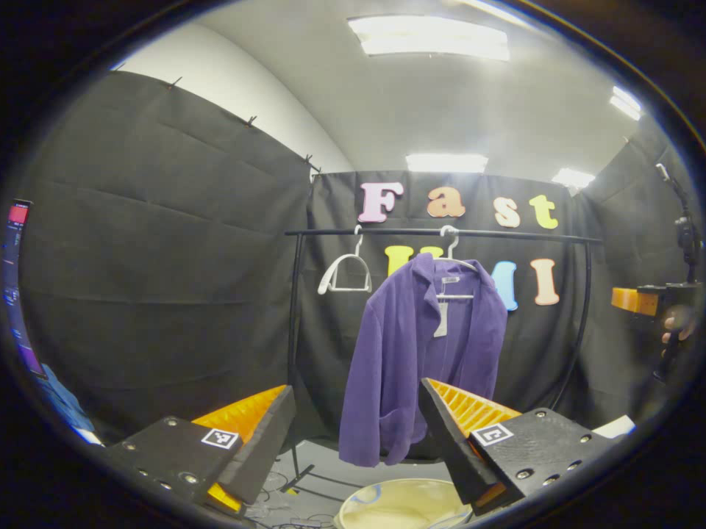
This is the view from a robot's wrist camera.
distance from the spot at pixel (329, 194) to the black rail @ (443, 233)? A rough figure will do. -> 45 inches
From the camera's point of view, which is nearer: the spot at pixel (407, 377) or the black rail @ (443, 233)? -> The spot at pixel (407, 377)
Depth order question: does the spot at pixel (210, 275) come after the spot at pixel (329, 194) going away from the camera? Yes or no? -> No
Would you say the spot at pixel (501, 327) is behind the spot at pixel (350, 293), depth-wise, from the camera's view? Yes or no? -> No
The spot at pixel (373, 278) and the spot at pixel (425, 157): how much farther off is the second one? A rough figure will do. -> 64 inches
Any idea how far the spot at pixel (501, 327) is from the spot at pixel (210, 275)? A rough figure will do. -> 42 inches
